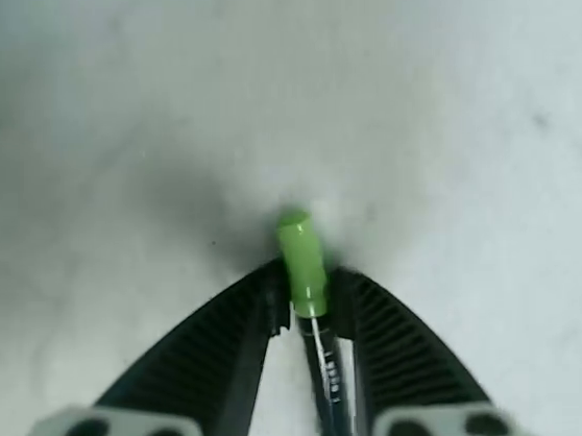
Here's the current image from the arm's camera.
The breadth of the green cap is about 0.01 m.
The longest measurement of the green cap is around 0.03 m.
